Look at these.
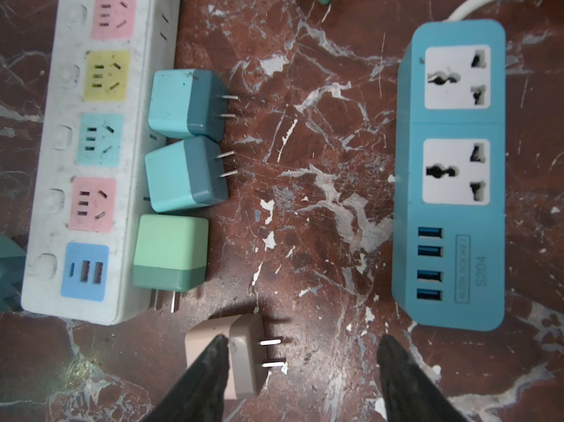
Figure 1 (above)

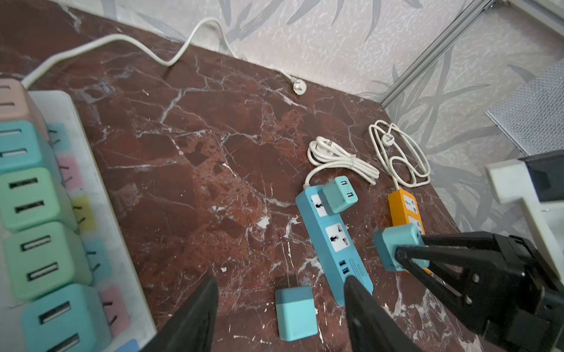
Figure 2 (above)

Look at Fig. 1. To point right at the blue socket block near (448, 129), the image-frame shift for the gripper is up.
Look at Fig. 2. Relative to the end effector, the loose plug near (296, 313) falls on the right.
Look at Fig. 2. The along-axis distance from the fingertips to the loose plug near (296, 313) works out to 7 cm.
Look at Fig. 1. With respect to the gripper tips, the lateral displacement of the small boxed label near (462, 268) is 9 cm to the right.
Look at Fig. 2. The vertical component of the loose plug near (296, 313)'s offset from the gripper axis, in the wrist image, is 14 cm down.
